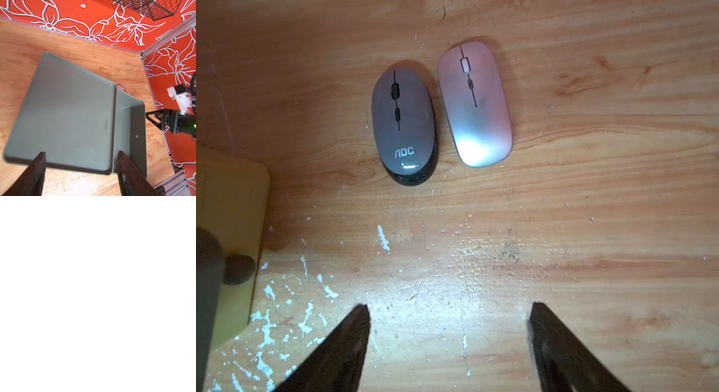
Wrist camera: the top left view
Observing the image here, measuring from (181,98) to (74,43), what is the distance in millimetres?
482

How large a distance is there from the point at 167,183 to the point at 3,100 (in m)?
0.826

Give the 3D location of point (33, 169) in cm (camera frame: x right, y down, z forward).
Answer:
(-4.3, 4.5, 6.9)

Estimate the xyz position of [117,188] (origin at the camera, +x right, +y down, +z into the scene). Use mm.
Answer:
(75, 341, 467)

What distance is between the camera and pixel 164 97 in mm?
789

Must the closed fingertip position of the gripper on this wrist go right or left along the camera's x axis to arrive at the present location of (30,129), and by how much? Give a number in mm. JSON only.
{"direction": "left", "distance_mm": 99}

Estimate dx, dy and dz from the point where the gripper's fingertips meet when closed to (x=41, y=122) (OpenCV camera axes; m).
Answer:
(-0.086, -0.006, 0.089)

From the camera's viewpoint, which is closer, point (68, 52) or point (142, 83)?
point (68, 52)

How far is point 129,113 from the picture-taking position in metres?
0.401

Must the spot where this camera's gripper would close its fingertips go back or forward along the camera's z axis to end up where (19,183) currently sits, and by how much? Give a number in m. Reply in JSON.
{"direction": "back", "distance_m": 0.037}

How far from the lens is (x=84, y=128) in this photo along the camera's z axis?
0.228m

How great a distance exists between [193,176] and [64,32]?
1.010m

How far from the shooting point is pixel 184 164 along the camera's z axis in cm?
73.5

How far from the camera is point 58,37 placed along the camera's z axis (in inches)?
19.39

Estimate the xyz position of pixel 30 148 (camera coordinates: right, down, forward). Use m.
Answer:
(-0.110, 0.078, 0.166)

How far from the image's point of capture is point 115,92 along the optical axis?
29.8 centimetres

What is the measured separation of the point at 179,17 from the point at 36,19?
742 millimetres

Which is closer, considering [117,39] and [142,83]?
[117,39]

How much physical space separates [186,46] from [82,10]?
615 mm

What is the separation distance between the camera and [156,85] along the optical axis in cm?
82.3

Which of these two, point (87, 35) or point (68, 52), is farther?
point (87, 35)

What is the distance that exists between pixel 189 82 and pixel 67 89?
2.404 ft

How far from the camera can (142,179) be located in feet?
0.238

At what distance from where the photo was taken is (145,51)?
864 mm

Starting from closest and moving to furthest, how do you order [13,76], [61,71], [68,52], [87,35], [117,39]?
[61,71] → [13,76] → [68,52] → [87,35] → [117,39]

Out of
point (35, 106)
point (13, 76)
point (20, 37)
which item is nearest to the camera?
point (35, 106)

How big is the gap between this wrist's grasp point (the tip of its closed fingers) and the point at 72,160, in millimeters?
124
